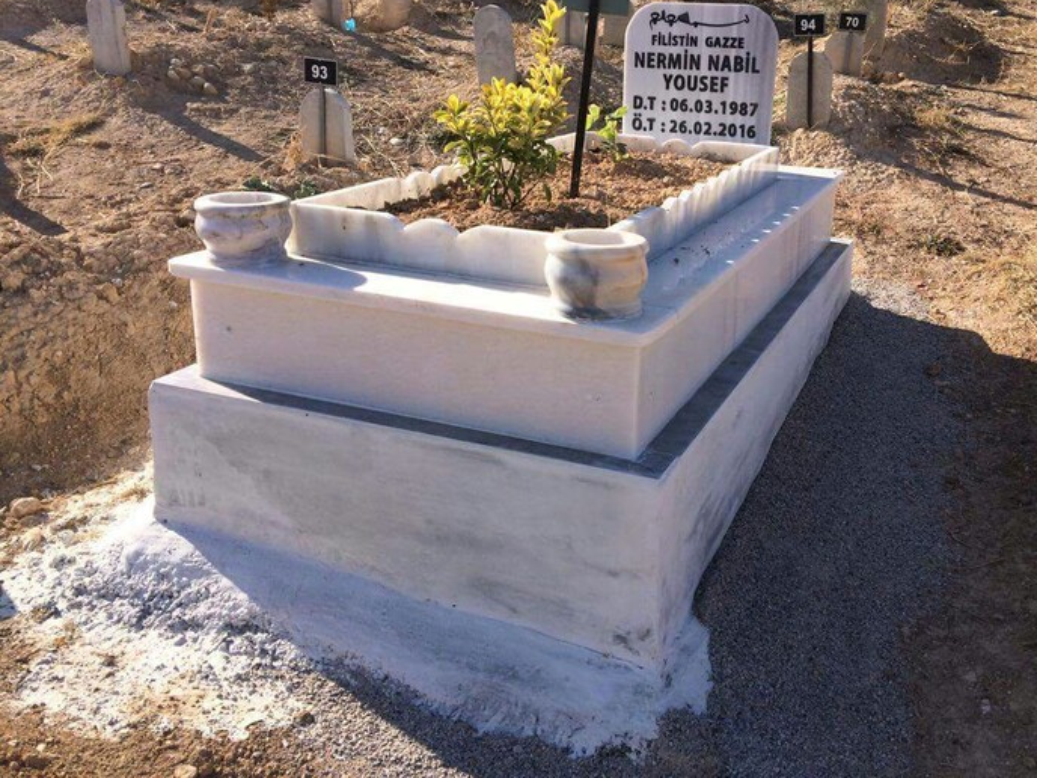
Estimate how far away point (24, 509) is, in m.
4.621
